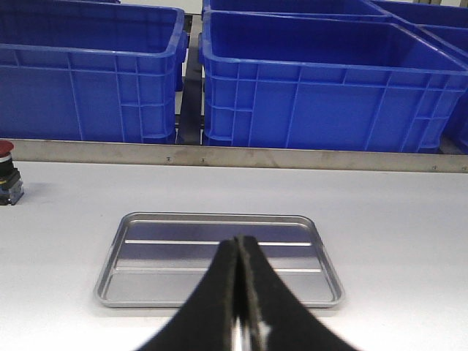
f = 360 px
Question: Left or right of the gripper: the tray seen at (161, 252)?
Answer: left

Question: how far is the tray in front of gripper along the direction its pointing
In centimeters, please. Round it.
Answer: 24

